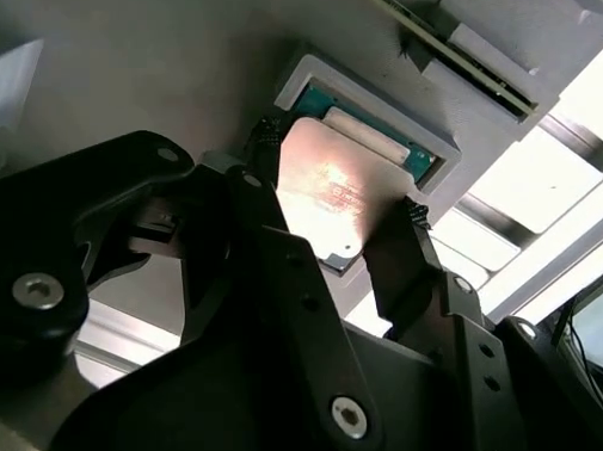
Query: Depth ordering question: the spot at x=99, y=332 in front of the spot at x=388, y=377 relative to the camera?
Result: No.
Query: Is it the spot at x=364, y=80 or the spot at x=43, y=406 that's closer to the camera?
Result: spot at x=43, y=406
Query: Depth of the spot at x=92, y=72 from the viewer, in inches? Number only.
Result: 5.7
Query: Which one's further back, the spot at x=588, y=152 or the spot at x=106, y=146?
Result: spot at x=588, y=152
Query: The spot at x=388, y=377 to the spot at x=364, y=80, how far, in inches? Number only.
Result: 3.6
